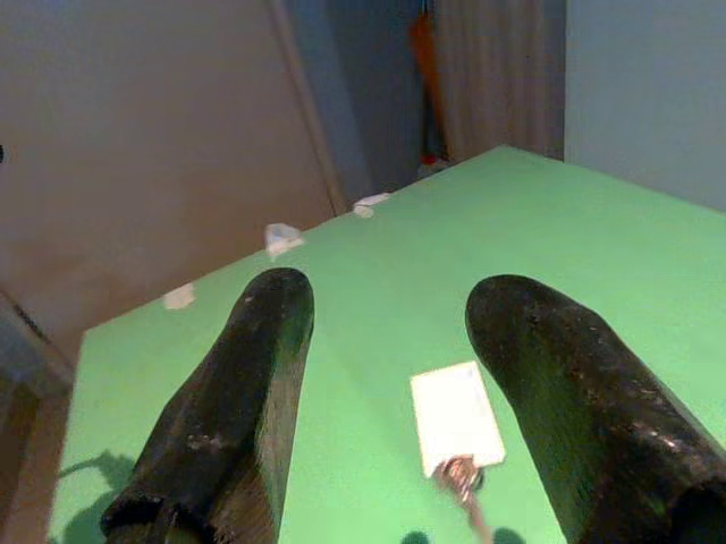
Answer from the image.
- How wide is the white tag @ [455, 416], for grasping purposes? A rough figure will do.
- about 5 cm
